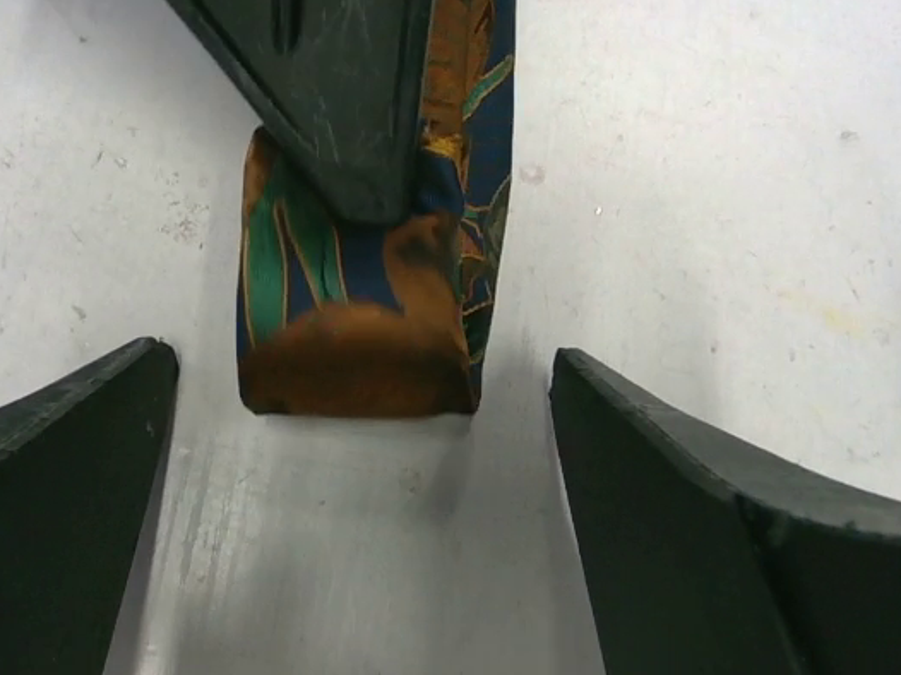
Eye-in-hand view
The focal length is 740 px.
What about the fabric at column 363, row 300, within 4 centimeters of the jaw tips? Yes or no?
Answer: yes
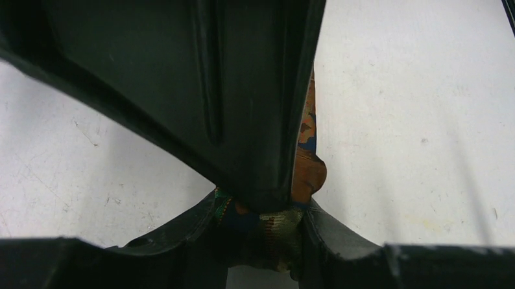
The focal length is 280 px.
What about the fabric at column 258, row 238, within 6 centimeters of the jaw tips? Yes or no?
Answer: yes
